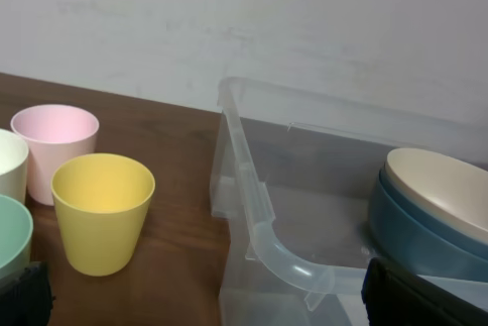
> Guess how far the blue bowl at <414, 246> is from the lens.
318 millimeters
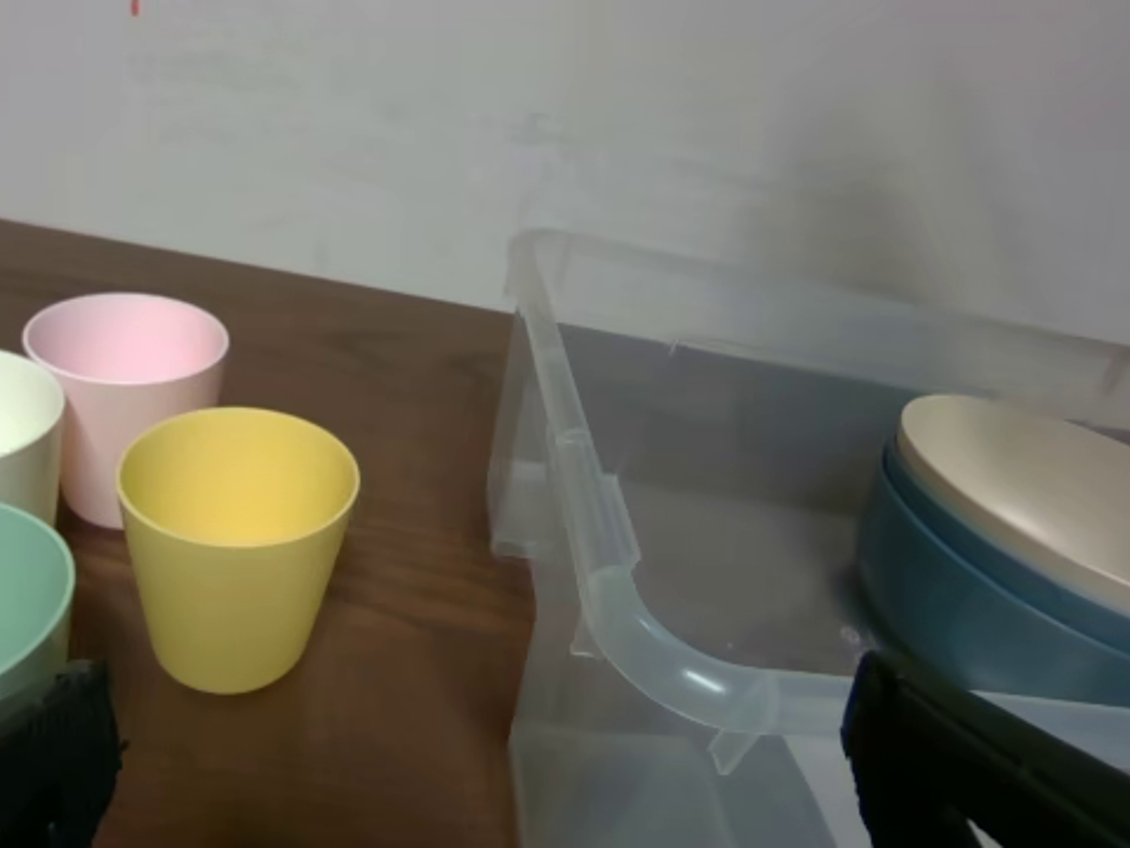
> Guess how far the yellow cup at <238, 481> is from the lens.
292 millimeters
